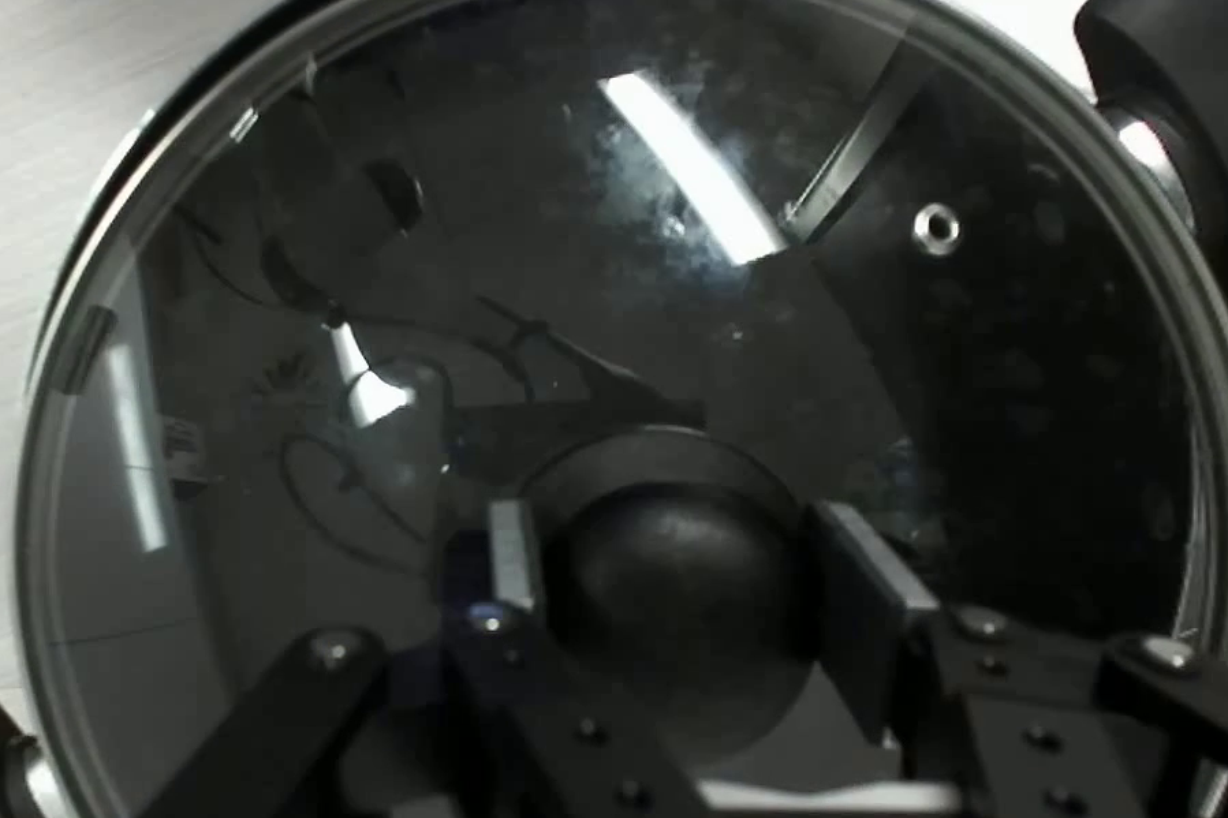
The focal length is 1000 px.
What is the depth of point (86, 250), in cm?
19.7
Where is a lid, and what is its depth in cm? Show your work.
Position in the image: (556, 223)
Edges: (31, 414), (1227, 336)
Size in the image = √((1227 − 31)² + (414 − 336)²) = 1199 px
True size ≈ 23.5 cm
Distance from the camera = focal length × true size ÷ size in the image = 1000 × 23.5 ÷ 1199 = 19.6 cm
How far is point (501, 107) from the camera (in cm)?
19.3
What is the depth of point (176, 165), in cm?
19.5
